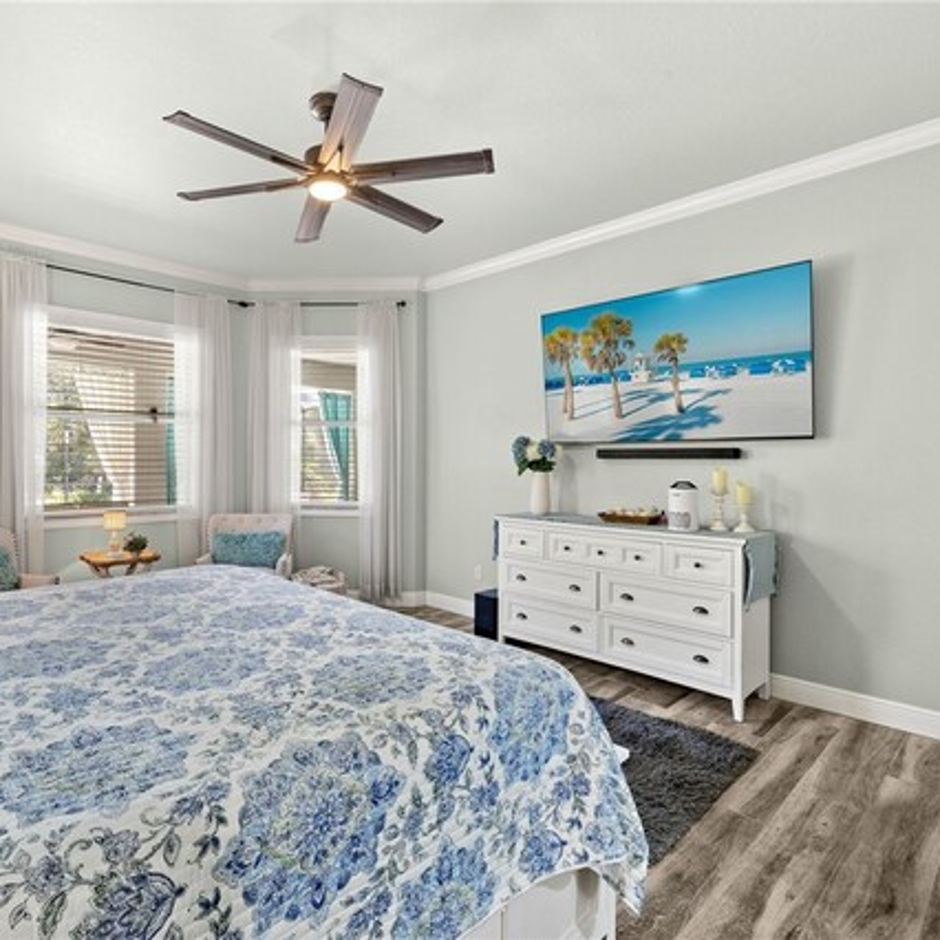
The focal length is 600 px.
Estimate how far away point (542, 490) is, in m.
4.129
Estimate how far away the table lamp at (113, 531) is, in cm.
397.3
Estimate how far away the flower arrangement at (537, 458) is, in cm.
412.5
